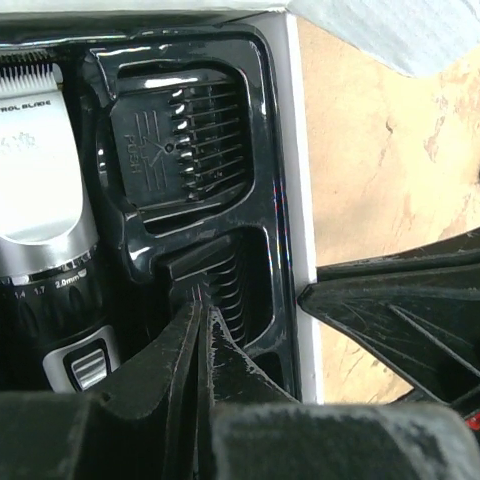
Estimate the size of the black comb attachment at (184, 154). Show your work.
Actual size ~ 4.8 cm
Edge pixels: (174, 72), (193, 221)
Size in the image = sqrt((193 - 174)**2 + (221 - 72)**2) = 150 px
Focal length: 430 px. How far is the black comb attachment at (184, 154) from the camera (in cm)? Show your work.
Depth = focal length * actual size / size in the image = 430 * 4.8 / 150 = 13.8 cm
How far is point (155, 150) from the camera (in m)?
0.136
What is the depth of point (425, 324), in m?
0.180
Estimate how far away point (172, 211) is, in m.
0.144
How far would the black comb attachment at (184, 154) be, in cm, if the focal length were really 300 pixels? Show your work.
Depth = focal length * actual size / size in the image = 300 * 4.8 / 150 = 9.6 cm
